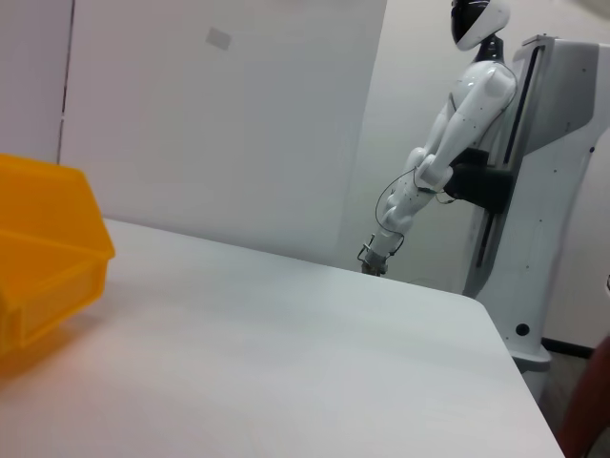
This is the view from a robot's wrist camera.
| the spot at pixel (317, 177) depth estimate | 2.5 feet |
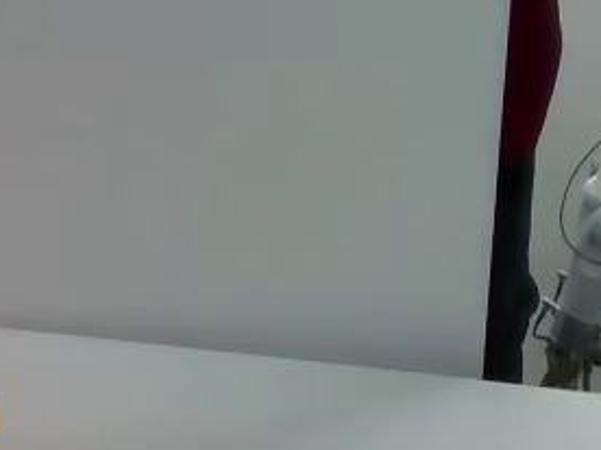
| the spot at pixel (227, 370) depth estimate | 2.5 feet |
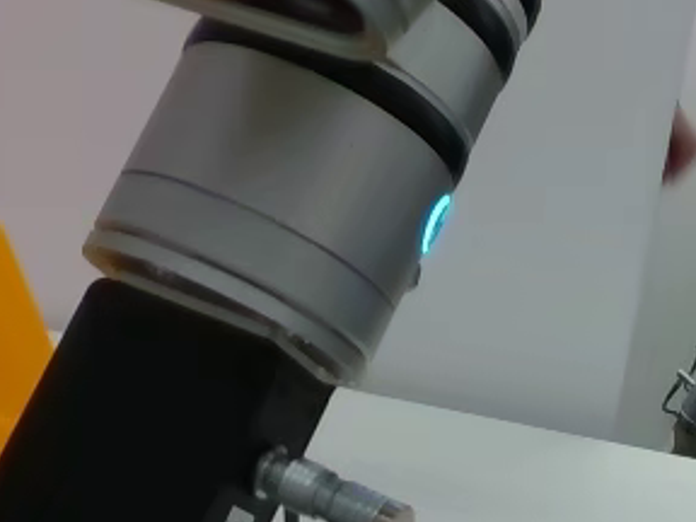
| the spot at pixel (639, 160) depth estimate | 2.5 feet |
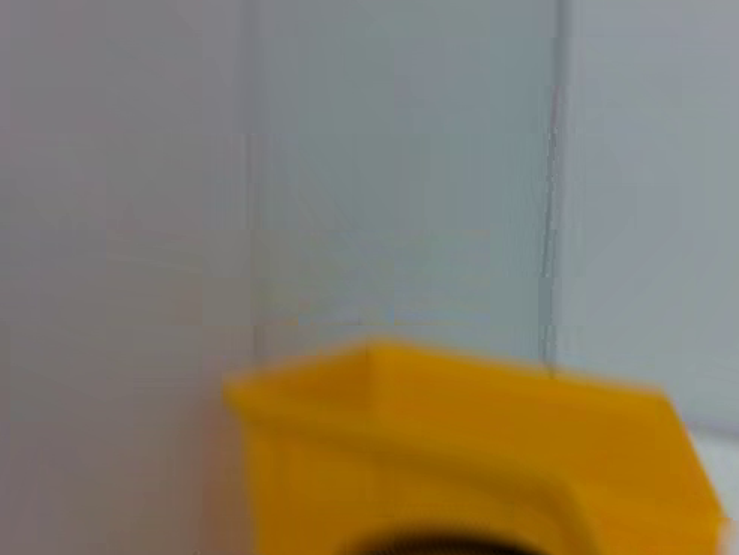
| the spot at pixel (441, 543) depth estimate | 1.1 feet |
